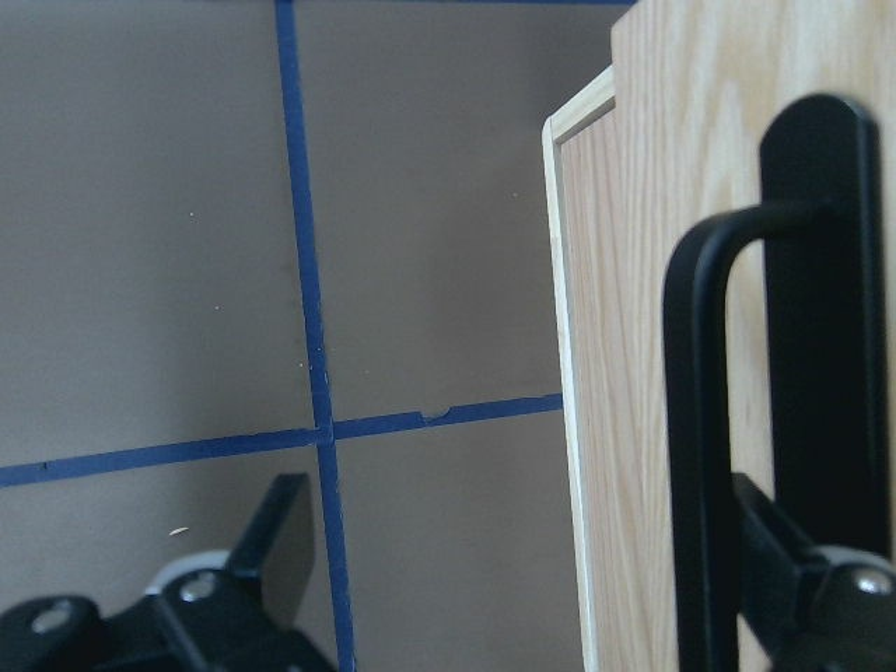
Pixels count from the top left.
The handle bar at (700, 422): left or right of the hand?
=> Right.
